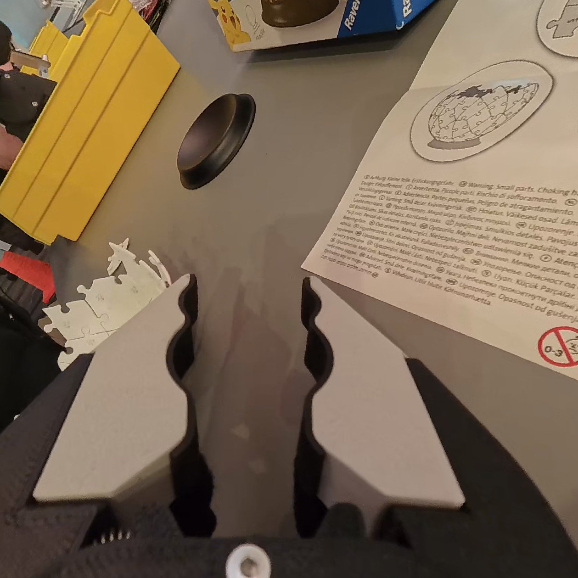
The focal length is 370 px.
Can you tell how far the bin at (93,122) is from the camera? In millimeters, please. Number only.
435
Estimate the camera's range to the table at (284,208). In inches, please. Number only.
8.9
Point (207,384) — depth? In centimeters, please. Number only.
20.1
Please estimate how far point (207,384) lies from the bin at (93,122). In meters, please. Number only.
0.393
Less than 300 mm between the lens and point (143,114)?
no
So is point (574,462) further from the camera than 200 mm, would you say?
no
